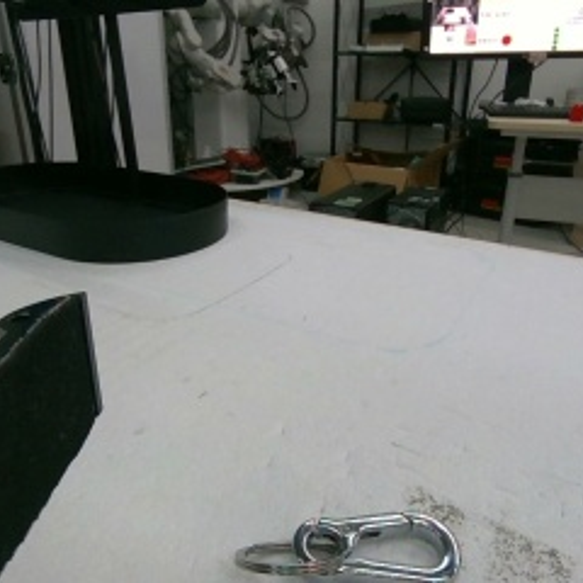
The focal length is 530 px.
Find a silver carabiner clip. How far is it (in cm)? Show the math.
Position in the image: (377, 547)
Endpoints: (251, 546), (457, 546)
Apparent size = 457 − 251 = 206 px
True size ≈ 6.0 cm
Depth = focal length × true size / apparent size = 530 × 6.0 / 206 = 15.4 cm
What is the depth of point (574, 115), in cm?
128.7
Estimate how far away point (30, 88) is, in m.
1.34
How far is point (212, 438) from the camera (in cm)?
20.3
